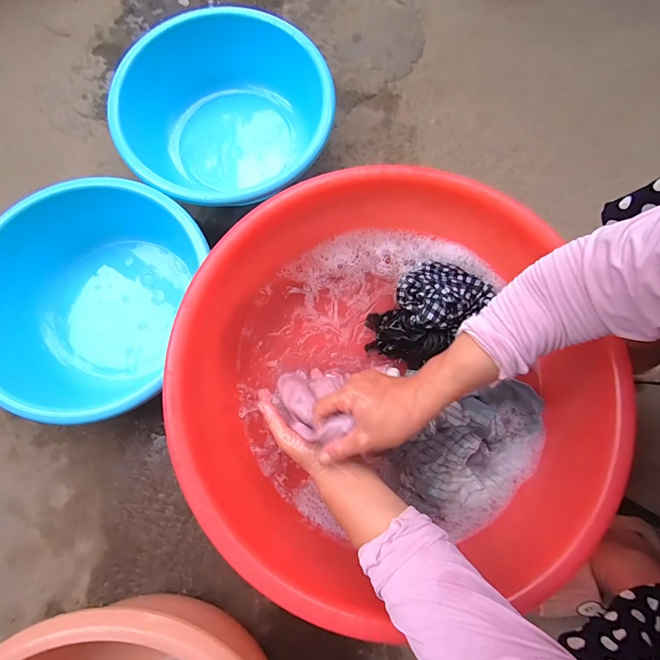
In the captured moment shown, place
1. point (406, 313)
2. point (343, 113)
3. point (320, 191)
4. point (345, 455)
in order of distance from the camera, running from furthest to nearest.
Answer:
point (343, 113)
point (406, 313)
point (320, 191)
point (345, 455)

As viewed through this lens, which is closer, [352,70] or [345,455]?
[345,455]

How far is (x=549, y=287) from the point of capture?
0.329 m

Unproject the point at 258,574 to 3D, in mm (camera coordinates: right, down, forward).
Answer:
(-74, 251, 374)

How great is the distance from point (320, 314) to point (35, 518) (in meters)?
0.522

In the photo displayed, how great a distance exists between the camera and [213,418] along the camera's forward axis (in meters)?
0.464

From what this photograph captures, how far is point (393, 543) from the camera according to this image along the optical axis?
13.14 inches

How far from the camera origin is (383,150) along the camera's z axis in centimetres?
67.1

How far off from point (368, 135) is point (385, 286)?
1.079ft

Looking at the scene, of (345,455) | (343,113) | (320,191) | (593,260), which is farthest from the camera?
(343,113)

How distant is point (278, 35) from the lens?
585 millimetres

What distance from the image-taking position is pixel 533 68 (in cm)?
71.4

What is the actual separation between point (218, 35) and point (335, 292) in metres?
0.462

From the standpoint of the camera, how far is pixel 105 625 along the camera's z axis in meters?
0.369

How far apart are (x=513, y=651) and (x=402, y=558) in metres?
0.095

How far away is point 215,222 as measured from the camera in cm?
64.3

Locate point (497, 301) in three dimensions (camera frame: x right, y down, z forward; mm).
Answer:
(165, -29, 356)

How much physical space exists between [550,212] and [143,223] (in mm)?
707

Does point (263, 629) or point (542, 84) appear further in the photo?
point (542, 84)

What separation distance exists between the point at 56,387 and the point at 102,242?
235 millimetres

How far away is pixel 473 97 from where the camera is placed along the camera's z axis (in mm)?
703

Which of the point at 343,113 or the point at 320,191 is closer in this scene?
the point at 320,191

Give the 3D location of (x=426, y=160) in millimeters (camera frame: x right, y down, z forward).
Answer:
(182, -322, 677)
